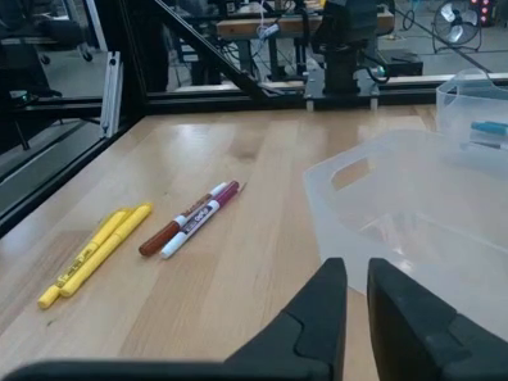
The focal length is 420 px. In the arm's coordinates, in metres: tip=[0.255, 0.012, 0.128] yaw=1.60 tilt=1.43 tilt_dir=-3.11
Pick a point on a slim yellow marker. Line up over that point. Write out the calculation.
Slim yellow marker: pixel (112, 223)
Spot straight below the gripper: below the picture
Error right in the picture ≈ -0.212 m
Error up in the picture ≈ 0.262 m
Picture right, in the arm's axes = (cos(yaw), sin(yaw)) = (cos(1.60), sin(1.60)) = (-0.029, 1.000)
Picture up, in the arm's axes = (-sin(yaw), cos(yaw)) = (-1.000, -0.029)
Move = error right · picture right + error up · picture up = -0.212 · (-0.029, 1.000) + 0.262 · (-1.000, -0.029) = (-0.256, -0.220) m
New position = tip + move = (0.255, 0.012) + (-0.256, -0.220) = (-0.001, -0.208) m
Distance to move = √((-0.256)² + (-0.220)²) = 0.338 m
Lined up already (within 0.02 m)? 0.338 ≥ 0.02, so no
